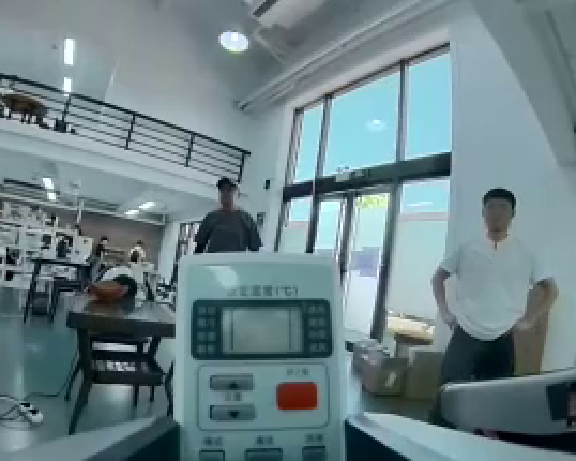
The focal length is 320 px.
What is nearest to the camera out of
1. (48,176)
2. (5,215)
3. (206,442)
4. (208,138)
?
(206,442)

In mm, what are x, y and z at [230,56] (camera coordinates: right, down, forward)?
(-1182, -3752, 6517)

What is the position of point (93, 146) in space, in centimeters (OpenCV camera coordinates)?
(-329.0, -148.8, 492.3)

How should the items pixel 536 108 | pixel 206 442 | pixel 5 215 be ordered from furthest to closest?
pixel 5 215
pixel 536 108
pixel 206 442

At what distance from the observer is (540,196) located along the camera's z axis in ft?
8.603

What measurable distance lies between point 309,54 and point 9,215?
5499 millimetres

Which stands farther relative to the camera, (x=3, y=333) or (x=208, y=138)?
(x=208, y=138)

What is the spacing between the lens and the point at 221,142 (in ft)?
21.399

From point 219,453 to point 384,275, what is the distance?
13.853ft

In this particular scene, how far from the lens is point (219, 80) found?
6.554 m

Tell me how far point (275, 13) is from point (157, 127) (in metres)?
2.997

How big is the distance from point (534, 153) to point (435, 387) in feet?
7.827

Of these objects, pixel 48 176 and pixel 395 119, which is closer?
pixel 395 119

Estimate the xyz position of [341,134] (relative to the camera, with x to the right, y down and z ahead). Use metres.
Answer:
(0.868, -1.555, 5.159)

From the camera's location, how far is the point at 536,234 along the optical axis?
2.595 metres

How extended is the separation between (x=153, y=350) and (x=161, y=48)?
20.378 feet

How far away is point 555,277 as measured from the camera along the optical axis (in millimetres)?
2395

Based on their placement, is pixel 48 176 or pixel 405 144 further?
pixel 48 176

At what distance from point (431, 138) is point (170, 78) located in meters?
4.988

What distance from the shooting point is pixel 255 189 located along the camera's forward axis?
20.611 ft

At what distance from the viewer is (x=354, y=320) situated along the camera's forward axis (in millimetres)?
4314

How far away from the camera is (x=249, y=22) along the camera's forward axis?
17.744 feet

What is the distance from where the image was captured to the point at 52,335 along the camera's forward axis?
247.3cm
